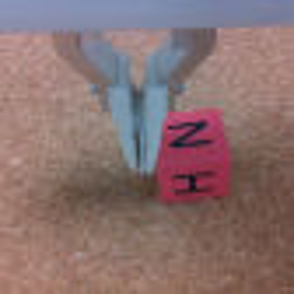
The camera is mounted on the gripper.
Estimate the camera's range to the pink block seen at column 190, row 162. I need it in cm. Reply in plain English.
The pink block seen at column 190, row 162 has a depth from the camera of 16.8 centimeters.
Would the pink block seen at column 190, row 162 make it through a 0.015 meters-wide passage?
No.
